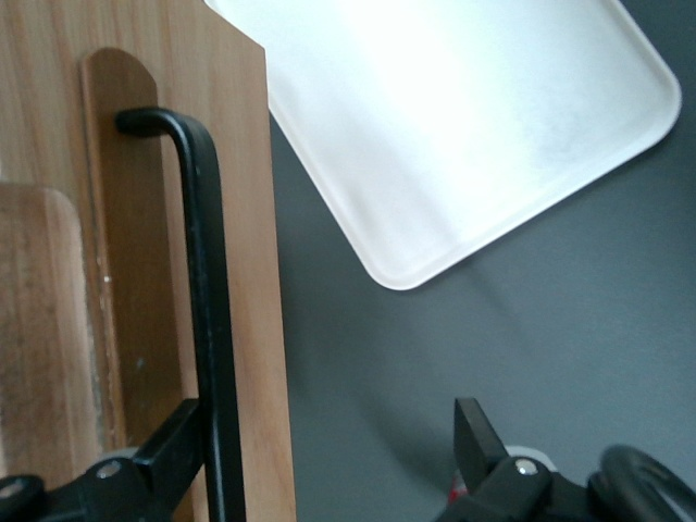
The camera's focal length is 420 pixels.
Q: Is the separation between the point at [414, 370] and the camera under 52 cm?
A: Yes
